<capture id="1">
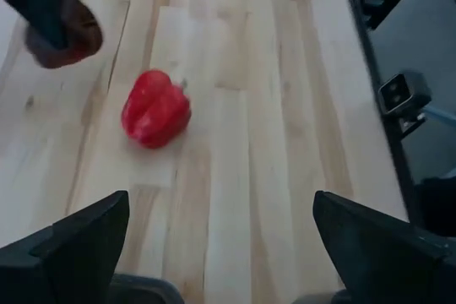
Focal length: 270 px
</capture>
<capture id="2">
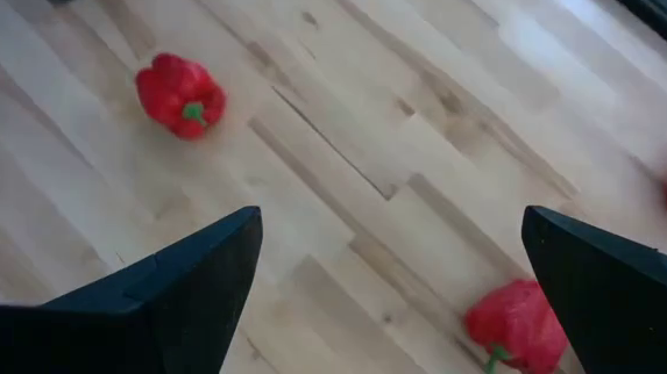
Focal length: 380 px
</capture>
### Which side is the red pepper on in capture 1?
Left

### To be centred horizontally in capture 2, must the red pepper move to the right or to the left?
Right

